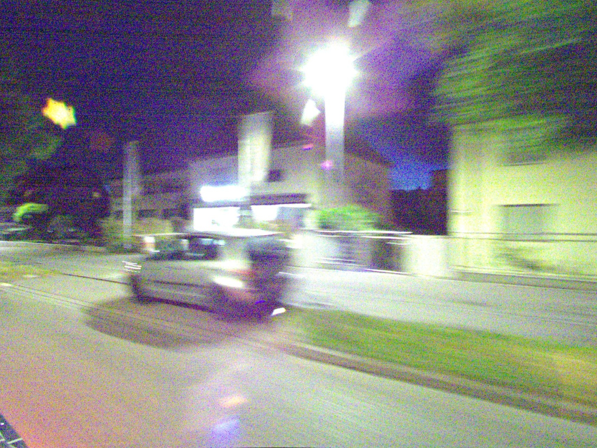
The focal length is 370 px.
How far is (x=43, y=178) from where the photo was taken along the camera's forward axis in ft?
168

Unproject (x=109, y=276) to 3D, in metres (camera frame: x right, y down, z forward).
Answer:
(-5.69, 1.52, 10.91)

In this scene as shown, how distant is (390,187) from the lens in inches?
1113

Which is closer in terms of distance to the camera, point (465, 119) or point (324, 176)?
point (465, 119)

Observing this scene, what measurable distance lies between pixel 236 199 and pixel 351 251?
33.4ft

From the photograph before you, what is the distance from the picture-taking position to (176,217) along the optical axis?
3118 centimetres

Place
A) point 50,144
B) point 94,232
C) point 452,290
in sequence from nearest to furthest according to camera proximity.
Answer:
point 452,290 < point 50,144 < point 94,232

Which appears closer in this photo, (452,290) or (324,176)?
(452,290)

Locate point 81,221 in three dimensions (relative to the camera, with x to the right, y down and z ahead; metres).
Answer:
(-30.61, -0.40, 51.13)

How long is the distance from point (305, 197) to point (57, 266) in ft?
37.5

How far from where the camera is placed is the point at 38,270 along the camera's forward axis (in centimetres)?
1163

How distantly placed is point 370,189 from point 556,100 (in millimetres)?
22044

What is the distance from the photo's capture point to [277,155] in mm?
20542

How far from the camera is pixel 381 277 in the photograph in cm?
1014

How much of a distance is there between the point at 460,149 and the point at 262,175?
8236 mm

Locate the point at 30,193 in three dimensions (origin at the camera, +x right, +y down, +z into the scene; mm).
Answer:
(-36608, -3991, 49003)

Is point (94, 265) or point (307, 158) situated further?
point (307, 158)

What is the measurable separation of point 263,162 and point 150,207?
22.0 meters

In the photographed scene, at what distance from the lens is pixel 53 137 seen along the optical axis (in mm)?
13092

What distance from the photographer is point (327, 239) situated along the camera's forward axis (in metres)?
12.7

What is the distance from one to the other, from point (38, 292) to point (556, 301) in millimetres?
11210

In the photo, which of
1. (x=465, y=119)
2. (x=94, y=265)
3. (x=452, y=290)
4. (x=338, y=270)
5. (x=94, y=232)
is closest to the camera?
(x=465, y=119)

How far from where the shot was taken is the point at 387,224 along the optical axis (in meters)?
18.3
